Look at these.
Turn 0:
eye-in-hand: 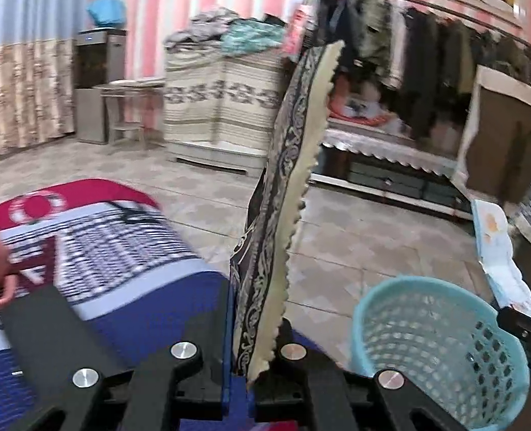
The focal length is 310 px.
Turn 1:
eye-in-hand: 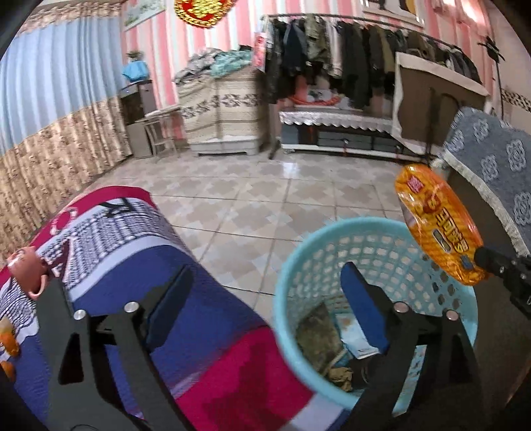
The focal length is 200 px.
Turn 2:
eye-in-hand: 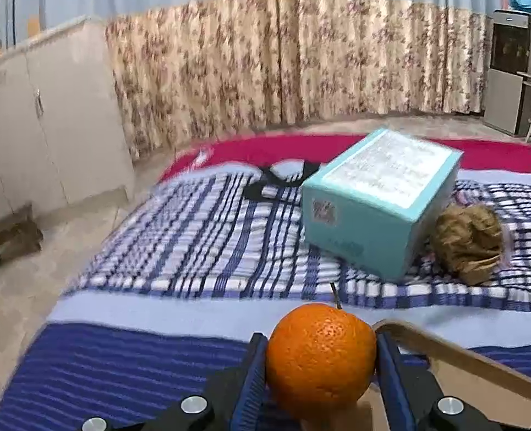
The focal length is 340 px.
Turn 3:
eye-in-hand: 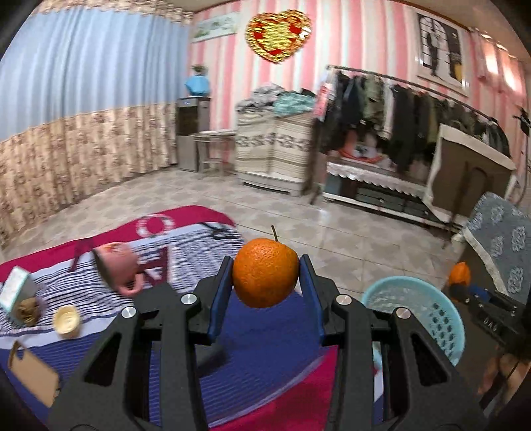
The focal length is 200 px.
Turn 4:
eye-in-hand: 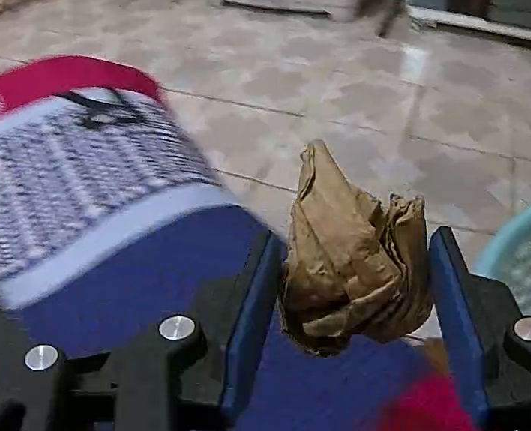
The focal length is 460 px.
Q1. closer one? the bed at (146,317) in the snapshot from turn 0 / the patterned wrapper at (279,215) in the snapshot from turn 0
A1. patterned wrapper

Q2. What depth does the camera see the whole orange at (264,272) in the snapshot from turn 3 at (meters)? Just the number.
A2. 0.10

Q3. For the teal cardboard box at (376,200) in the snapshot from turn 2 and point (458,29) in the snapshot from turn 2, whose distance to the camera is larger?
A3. point (458,29) in the snapshot from turn 2

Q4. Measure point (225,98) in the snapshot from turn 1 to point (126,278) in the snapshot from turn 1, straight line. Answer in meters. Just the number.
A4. 1.72

